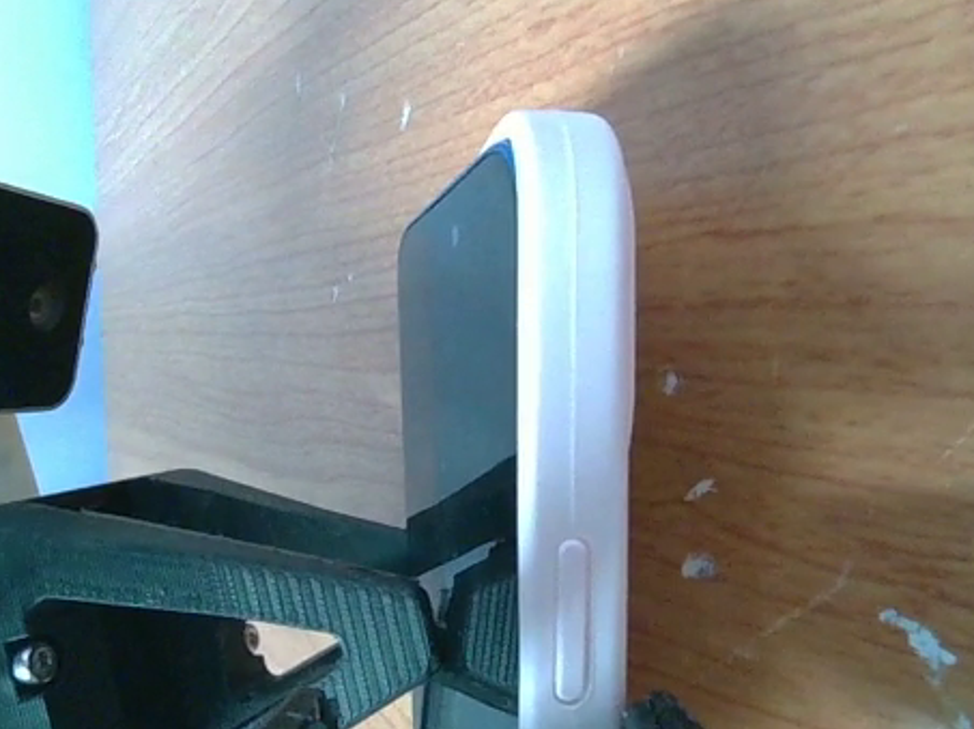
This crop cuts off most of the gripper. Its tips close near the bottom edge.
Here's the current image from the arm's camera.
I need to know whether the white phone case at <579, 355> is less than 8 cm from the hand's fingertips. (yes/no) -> yes
